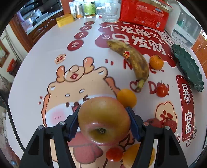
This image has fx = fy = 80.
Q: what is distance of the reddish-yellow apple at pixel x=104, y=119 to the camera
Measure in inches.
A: 2.7 in.
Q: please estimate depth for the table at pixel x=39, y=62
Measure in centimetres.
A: 20.3 cm.
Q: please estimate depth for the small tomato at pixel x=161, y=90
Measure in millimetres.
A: 131 mm.
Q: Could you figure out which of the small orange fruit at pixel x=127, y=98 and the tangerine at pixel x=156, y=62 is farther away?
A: The tangerine.
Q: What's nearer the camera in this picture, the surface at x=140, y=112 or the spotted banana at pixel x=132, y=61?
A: The surface at x=140, y=112.
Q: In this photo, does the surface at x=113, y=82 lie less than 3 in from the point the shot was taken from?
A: Nope.
